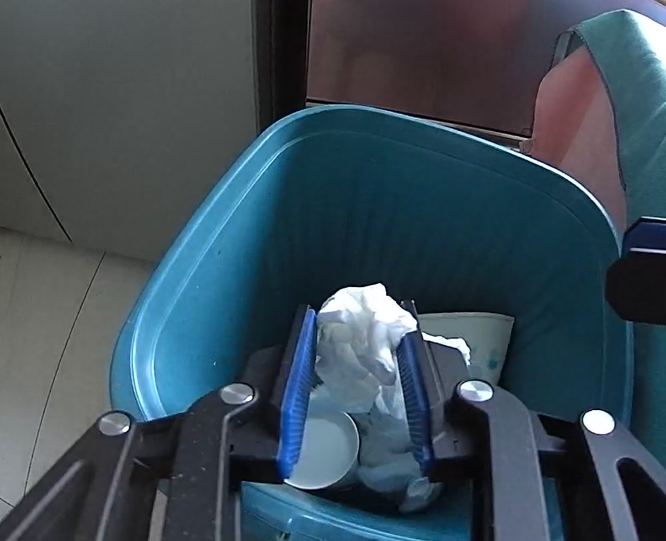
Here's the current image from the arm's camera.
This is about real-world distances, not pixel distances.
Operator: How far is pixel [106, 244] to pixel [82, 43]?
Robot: ~50.3 centimetres
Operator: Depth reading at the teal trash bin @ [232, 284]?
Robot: ~19.8 centimetres
